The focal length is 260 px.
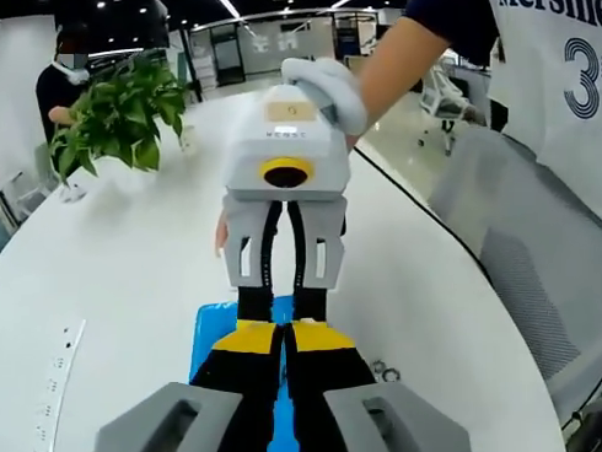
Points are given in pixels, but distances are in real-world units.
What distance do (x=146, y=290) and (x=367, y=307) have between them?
303 millimetres

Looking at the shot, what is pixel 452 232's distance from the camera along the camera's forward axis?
36.2 cm

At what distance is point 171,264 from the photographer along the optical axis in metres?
0.36

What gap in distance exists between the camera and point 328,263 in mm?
174

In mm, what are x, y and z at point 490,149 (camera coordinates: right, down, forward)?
(305, -113, 317)

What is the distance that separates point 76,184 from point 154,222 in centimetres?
45.1

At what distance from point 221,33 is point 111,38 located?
260.1 centimetres

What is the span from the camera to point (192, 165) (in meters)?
0.66

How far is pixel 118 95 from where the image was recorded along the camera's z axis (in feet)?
1.34

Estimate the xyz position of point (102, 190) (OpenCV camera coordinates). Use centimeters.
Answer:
(-59.7, -9.6, 61.2)

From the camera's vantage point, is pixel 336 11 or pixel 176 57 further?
pixel 336 11

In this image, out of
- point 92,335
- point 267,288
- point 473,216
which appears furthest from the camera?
point 473,216

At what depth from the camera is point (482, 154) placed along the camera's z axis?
333 mm

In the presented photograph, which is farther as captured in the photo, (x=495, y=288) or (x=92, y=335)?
(x=495, y=288)

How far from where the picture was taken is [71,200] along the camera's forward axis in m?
0.59

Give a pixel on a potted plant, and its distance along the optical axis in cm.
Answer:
(116, 118), 39.1 cm

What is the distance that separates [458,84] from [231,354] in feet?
14.43

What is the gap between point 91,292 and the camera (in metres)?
0.31
